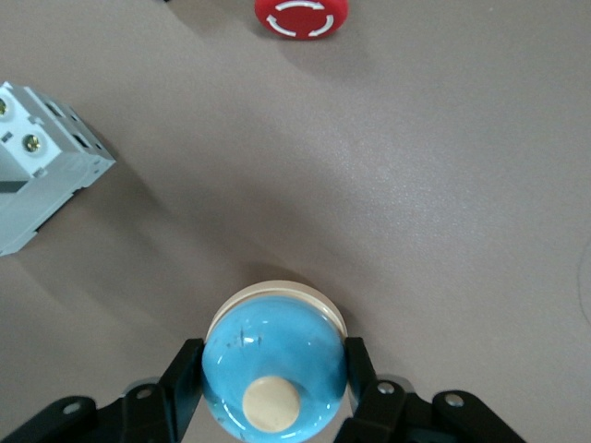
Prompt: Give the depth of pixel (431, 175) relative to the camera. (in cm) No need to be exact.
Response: 17 centimeters.

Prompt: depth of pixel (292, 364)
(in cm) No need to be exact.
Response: 13 centimeters.

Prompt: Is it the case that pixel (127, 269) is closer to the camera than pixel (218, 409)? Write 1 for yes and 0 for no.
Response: 0

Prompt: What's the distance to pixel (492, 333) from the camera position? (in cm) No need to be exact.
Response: 18 centimeters.

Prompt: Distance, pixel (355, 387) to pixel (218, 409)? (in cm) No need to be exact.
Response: 5 centimeters.

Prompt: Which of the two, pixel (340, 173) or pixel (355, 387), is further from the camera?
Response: Pixel (340, 173).

